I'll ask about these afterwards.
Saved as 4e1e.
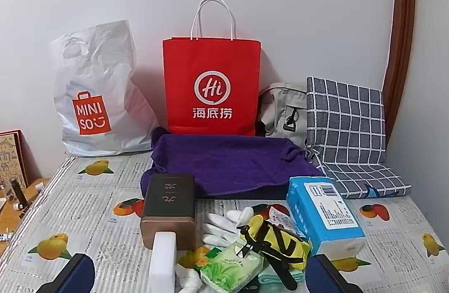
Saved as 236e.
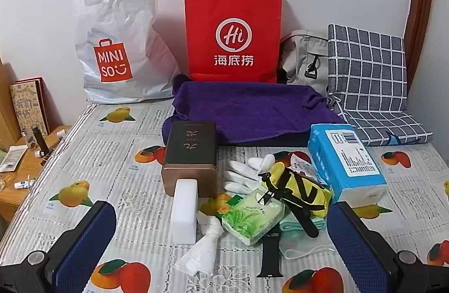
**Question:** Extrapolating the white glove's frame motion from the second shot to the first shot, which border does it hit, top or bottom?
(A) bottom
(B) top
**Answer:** A

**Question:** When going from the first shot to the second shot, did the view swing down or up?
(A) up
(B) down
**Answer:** B

